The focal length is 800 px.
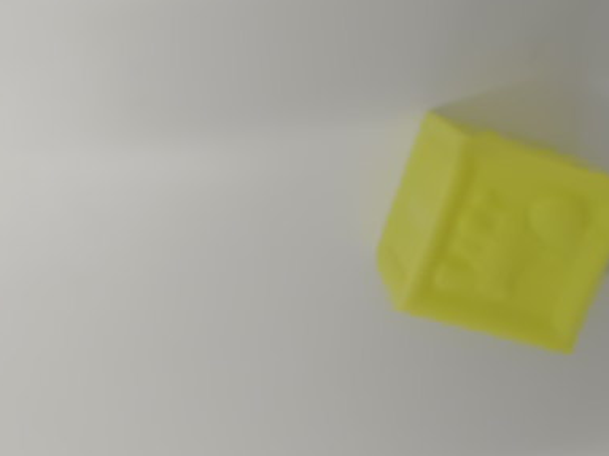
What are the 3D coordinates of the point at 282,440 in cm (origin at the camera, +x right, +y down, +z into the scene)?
(-0.8, 8.2, 30.4)

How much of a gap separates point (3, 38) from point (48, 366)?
116mm

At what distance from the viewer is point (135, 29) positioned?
0.265 metres

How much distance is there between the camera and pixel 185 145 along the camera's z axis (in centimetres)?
27.5

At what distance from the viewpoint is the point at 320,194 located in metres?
0.281

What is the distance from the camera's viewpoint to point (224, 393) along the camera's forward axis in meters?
0.298

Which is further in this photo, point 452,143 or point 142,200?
point 142,200

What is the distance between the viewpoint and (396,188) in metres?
0.282

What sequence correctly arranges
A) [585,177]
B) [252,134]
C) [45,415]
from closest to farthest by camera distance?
[585,177] → [252,134] → [45,415]

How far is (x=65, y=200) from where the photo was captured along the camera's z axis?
0.278 m

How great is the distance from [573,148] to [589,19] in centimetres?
4.1

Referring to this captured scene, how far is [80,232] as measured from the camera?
281 mm

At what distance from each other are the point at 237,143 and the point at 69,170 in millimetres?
59

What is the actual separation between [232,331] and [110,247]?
2.11 inches

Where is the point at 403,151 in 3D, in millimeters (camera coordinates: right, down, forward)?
(33, -26, 278)

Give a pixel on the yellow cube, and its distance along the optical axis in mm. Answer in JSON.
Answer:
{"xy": [506, 234], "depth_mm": 233}

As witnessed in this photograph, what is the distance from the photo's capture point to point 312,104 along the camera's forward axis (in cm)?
27.3

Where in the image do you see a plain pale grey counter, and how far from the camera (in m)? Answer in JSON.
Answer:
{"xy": [65, 223], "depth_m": 0.280}

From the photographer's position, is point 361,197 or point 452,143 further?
point 361,197
